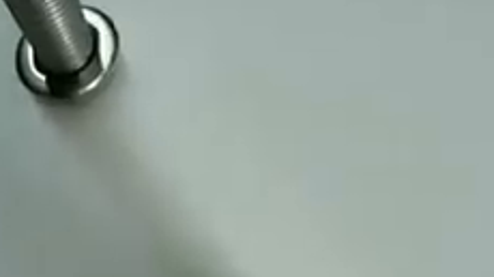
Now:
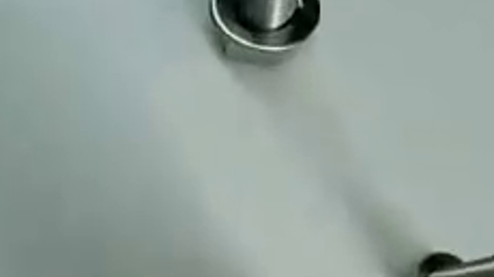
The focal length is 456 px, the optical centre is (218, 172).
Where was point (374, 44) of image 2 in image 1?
[199, 75]
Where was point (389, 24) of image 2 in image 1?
[221, 52]
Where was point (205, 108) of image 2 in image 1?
[23, 149]
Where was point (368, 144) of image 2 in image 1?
[175, 185]
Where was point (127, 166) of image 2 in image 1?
out of view
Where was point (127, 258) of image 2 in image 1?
out of view
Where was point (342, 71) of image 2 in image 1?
[159, 107]
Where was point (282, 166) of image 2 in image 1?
[87, 206]
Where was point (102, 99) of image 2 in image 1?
out of view
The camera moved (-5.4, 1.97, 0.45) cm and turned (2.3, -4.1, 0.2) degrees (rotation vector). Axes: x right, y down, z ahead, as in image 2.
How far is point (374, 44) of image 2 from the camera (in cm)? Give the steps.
Same point in image 1: (199, 75)
Lens distortion: too large to triangulate
Depth by eye ≈ 16.0 cm
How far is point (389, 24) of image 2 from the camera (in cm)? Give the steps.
Same point in image 1: (221, 52)
Lens distortion: too large to triangulate
Depth by eye ≈ 16.2 cm
